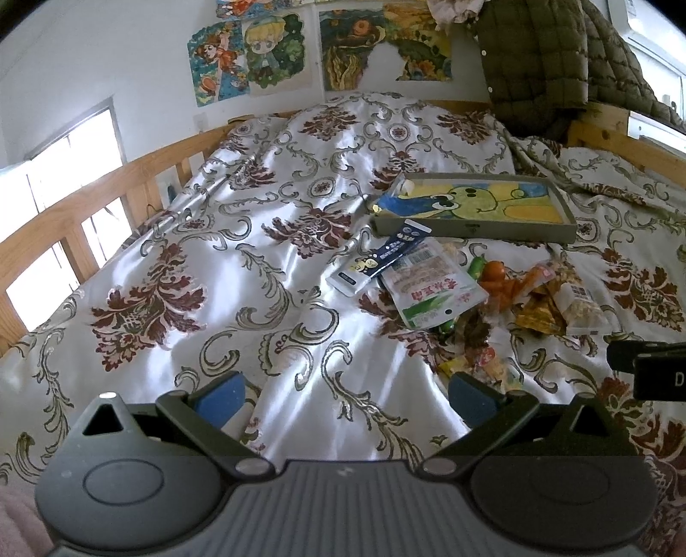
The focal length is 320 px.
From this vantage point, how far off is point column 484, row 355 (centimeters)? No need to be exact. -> 27
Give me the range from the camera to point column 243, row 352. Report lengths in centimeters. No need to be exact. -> 29
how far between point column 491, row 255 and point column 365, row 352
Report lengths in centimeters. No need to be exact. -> 27
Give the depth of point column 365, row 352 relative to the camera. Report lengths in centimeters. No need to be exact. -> 30
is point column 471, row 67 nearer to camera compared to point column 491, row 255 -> No
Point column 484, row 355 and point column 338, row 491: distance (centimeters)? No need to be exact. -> 26
